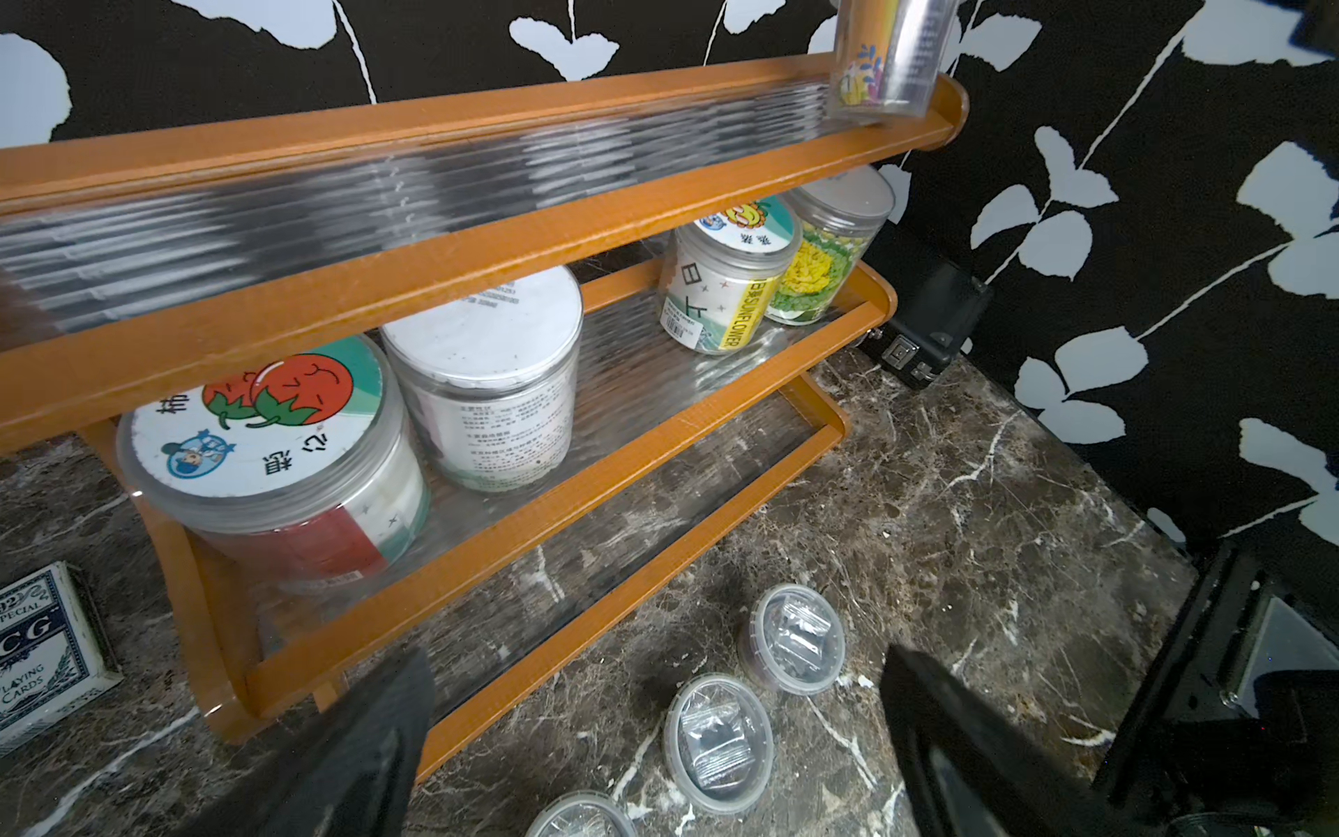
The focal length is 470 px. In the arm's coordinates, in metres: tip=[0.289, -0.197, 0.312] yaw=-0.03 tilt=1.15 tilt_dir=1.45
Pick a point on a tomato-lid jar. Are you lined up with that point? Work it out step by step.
Tomato-lid jar: at (272, 455)
Spot straight below the gripper: (575, 763)
Offset right in the picture ~ -0.122 m
Offset up in the picture ~ 0.067 m
Picture right, in the arm's axes = (cos(yaw), sin(yaw)) = (cos(-0.03), sin(-0.03)) = (1.000, -0.030)
Picture up, in the arm's axes = (-sin(yaw), cos(yaw)) = (0.030, 1.000)
Move = offset right * picture right + offset up * picture up = -0.122 * (1.000, -0.030) + 0.067 * (0.030, 1.000) = (-0.120, 0.071) m
Target = tip + move = (0.289, -0.197) + (-0.120, 0.071) = (0.169, -0.126) m
Distance to move = sqrt((-0.120)**2 + 0.071**2) = 0.139 m
Lined up (within 0.02 m)? 0.139 >= 0.02, so no
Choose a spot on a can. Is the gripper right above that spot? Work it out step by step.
Can: at (727, 259)
Spot straight below the gripper: (575, 763)
Offset right in the picture ~ 0.055 m
Offset up in the picture ~ 0.223 m
Picture right, in the arm's axes = (cos(yaw), sin(yaw)) = (cos(-0.03), sin(-0.03)) = (1.000, -0.030)
Picture up, in the arm's axes = (-sin(yaw), cos(yaw)) = (0.030, 1.000)
Move = offset right * picture right + offset up * picture up = 0.055 * (1.000, -0.030) + 0.223 * (0.030, 1.000) = (0.062, 0.221) m
Target = tip + move = (0.289, -0.197) + (0.062, 0.221) = (0.351, 0.024) m
Distance to move = sqrt(0.062**2 + 0.221**2) = 0.230 m
Lined up (within 0.02 m)? 0.230 >= 0.02, so no
